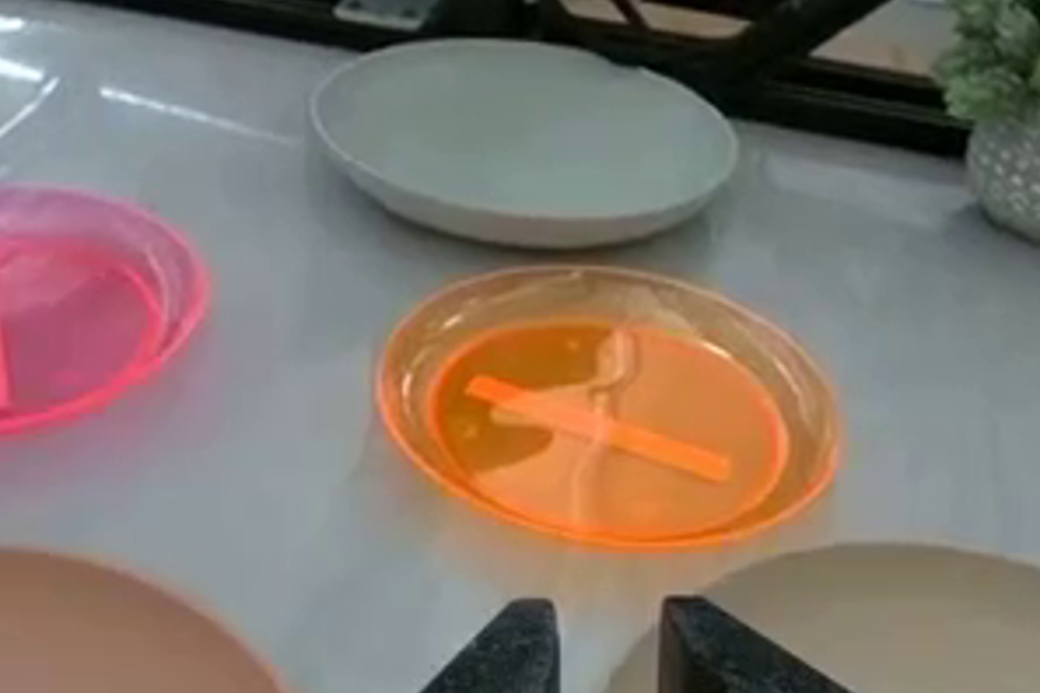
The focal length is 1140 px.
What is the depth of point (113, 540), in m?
0.33
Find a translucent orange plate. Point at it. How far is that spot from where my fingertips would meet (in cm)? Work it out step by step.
Where the fingertips would meet: at (611, 665), depth ≈ 11.0 cm
Translucent orange plate: at (604, 400), depth ≈ 40.0 cm
Forward = object depth − fingertip depth = 40.0 − 11.0 = 29.0 cm
Right of the fingertips ≈ 2.4 cm
Down from the fingertips ≈ -4.2 cm
Distance = √(forward² + right² + down²) = √(29.0² + 2.4² + (-4.2)²) = 29.4 cm
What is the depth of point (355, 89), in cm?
55.2
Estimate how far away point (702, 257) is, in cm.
49.4
